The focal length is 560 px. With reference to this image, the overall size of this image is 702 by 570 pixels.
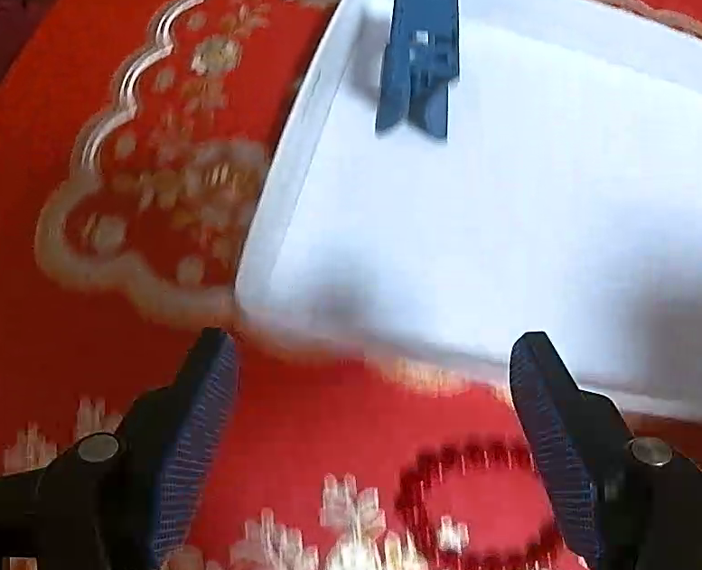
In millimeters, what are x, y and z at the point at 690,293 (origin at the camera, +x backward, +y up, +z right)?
(-231, -8, 161)

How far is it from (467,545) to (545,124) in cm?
20.1

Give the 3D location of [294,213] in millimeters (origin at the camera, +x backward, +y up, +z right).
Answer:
(-238, 30, -25)

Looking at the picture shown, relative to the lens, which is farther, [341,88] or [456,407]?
[341,88]

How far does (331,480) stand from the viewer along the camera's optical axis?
203mm

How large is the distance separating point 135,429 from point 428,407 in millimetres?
145

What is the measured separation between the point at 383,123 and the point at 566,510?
20.5 centimetres

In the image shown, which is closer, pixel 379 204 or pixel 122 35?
pixel 379 204

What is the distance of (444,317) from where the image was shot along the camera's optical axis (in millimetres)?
224

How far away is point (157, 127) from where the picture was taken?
25.6 cm

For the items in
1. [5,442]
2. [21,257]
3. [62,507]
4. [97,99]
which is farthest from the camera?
[97,99]

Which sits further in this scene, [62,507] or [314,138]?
[314,138]

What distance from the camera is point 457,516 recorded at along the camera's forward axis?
199 millimetres

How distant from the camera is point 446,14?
226 mm

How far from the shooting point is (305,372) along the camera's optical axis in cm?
21.7

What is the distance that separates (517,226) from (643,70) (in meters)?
0.145

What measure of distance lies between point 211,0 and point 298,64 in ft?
0.255

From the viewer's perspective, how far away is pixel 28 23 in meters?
0.703

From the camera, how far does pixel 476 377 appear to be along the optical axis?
216 millimetres

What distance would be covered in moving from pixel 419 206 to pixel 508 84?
0.301ft

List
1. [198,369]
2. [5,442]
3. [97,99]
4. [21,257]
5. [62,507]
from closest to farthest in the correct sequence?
[62,507] < [198,369] < [5,442] < [21,257] < [97,99]

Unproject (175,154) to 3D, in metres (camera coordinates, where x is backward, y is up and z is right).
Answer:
(-0.250, 0.060, -0.084)

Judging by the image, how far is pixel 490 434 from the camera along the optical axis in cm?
21.0
